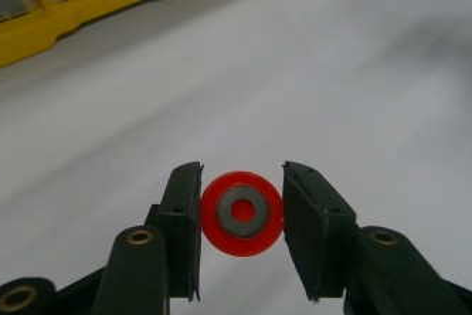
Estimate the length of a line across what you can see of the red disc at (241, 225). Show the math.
Physical size ~ 2.4 cm
Edge pixels: (241, 172), (241, 256)
Size in the image = 256 - 172 = 84 px
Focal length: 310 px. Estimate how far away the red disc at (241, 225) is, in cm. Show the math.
Depth = focal length * physical size / size in the image = 310 * 2.4 / 84 = 8.9 cm
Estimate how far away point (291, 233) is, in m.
0.09
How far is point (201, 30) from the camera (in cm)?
28.7
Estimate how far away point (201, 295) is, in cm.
16.2
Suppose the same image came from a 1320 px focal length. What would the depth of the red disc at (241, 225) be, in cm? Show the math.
Depth = focal length * physical size / size in the image = 1320 * 2.4 / 84 = 37.7 cm
